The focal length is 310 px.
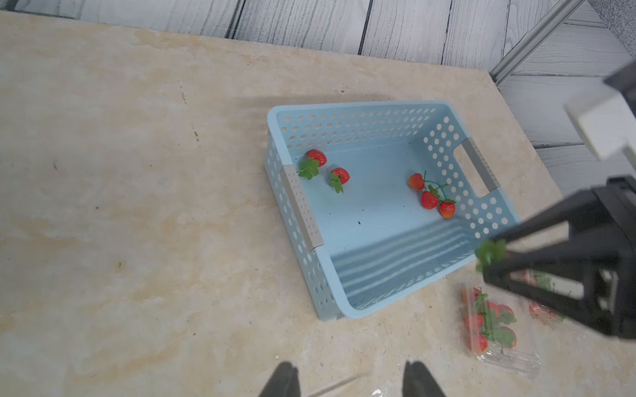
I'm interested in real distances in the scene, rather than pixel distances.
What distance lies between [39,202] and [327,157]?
0.29 metres

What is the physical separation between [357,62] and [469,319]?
0.41 m

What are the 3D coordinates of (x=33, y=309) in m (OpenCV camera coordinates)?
(-0.212, 0.077, 0.252)

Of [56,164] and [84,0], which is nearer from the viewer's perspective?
[56,164]

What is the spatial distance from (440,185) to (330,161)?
178mm

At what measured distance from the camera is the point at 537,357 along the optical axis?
392mm

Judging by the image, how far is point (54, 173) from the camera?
294mm

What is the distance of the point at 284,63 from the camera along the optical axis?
1.521ft

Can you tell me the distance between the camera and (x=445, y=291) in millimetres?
398

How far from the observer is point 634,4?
1.782 feet

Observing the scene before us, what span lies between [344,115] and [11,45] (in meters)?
0.34

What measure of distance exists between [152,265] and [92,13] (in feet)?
0.96

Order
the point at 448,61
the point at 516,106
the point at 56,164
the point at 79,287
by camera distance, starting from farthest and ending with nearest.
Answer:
the point at 516,106 > the point at 448,61 > the point at 56,164 > the point at 79,287

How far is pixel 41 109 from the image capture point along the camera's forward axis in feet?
1.03

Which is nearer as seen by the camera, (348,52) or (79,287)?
(79,287)

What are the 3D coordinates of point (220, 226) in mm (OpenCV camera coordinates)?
(-98, 27, 329)

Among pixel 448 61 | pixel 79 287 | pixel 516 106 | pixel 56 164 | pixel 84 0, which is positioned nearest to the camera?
pixel 79 287

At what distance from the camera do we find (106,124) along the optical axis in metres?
0.33

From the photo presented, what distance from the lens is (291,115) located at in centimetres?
33.0

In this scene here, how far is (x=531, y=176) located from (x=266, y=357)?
23.90 inches

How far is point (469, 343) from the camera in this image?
1.243ft

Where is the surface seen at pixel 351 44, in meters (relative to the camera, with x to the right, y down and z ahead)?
(0.062, -0.254, 0.538)

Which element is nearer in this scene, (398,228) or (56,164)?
(56,164)
